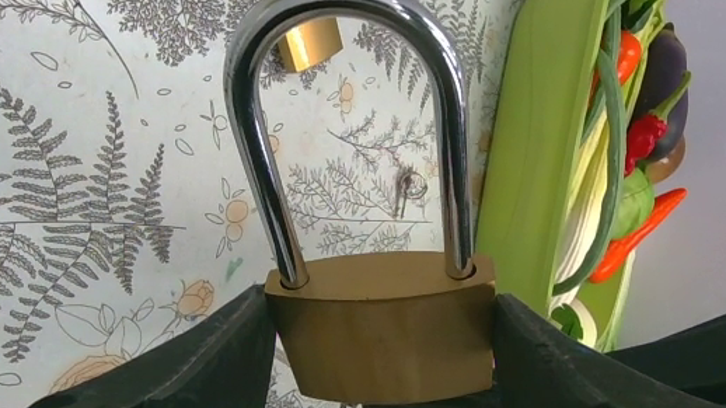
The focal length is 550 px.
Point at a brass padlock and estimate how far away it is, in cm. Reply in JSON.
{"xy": [391, 327], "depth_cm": 12.9}
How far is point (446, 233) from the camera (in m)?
0.126
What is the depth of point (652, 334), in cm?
71.7
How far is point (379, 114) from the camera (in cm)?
33.0
